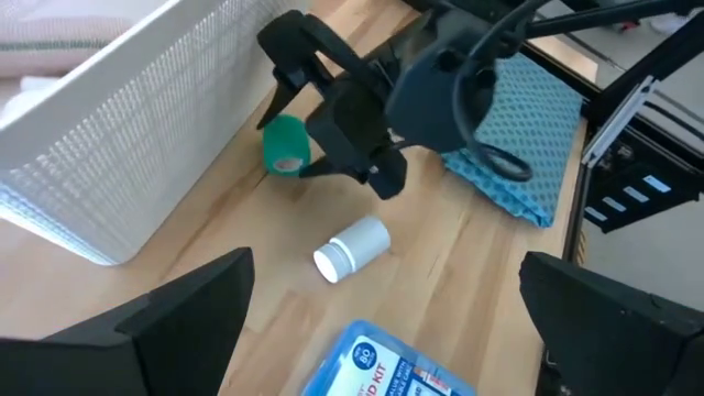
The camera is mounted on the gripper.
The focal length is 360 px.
The z-distance from the camera to the green roll @ (287, 147) is 0.368 m.
Measured from the camera, the farther of the point at (347, 251) and the point at (639, 193) is the point at (639, 193).
In camera coordinates, the point at (298, 230) has a depth of 0.372 m.
From the lens, the point at (191, 209) is about 0.348 m away.
